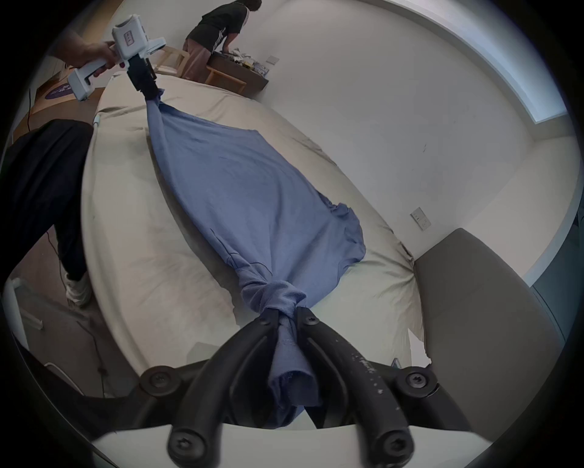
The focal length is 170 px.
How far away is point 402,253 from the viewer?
1017 mm

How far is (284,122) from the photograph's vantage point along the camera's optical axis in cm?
127.9

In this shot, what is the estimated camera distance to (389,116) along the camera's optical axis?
0.994 metres

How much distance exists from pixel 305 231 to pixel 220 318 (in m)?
0.245

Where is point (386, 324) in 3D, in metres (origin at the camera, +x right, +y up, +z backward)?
(0.262, -0.250, -0.392)

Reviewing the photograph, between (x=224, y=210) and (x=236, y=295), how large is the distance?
13.1 centimetres

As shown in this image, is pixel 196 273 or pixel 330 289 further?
pixel 330 289

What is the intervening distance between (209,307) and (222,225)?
0.113 metres

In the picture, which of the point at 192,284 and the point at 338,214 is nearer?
the point at 192,284

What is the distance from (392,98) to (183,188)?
1.548m

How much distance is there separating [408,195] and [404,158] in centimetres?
28.5

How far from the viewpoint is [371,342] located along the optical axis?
31.4 cm

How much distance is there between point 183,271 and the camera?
0.188m

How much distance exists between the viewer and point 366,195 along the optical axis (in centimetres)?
128.9

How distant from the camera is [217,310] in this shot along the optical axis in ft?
0.613

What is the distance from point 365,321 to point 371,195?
1.149m

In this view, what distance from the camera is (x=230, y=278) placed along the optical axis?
22.1 centimetres

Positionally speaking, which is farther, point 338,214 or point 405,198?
point 405,198

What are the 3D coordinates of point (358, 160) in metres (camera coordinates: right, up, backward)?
(0.529, 0.591, -1.240)

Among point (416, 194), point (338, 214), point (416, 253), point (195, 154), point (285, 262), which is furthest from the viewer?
point (416, 253)

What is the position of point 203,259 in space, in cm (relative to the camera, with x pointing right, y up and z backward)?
(-12.2, -3.5, -21.6)

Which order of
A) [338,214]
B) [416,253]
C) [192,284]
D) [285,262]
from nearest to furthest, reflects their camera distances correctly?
1. [192,284]
2. [285,262]
3. [338,214]
4. [416,253]

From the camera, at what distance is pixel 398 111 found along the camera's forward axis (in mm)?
943
